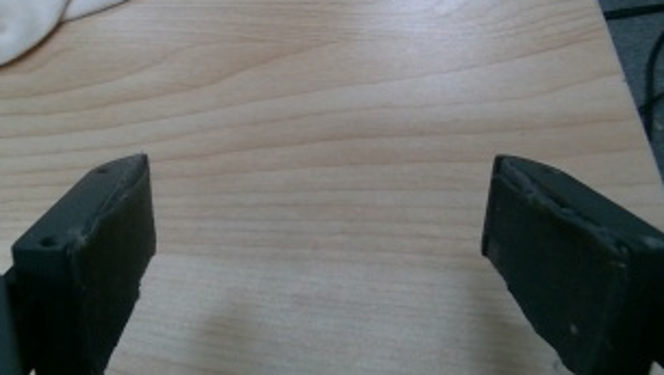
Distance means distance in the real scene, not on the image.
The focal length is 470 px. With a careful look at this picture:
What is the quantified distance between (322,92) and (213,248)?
6.2 centimetres

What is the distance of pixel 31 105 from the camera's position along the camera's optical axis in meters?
0.16

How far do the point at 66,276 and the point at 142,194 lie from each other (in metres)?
0.03

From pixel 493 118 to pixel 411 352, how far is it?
2.86 inches

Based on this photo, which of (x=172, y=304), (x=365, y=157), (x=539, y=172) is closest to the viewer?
(x=539, y=172)

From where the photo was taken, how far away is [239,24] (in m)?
0.18

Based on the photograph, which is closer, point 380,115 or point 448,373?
point 448,373

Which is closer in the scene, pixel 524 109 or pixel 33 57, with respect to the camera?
pixel 524 109

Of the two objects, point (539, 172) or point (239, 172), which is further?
point (239, 172)

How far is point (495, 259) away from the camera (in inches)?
4.31

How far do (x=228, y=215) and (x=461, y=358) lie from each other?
2.67 inches

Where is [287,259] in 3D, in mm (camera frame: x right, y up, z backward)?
(-12, -18, -123)

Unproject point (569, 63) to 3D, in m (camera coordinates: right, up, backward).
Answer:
(0.073, 0.039, -0.152)

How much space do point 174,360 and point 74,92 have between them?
0.364ft

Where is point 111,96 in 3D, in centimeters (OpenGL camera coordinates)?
(-8.0, 3.3, -16.2)

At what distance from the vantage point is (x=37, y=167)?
14.6cm

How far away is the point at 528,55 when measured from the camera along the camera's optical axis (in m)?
0.15

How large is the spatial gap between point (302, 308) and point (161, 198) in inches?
2.15

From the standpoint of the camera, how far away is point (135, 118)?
0.15 meters

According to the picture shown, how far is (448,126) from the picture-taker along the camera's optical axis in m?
0.14

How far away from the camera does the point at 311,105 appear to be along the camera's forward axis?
0.496 feet

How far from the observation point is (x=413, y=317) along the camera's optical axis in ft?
0.37

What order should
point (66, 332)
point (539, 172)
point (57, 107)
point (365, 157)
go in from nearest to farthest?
1. point (66, 332)
2. point (539, 172)
3. point (365, 157)
4. point (57, 107)
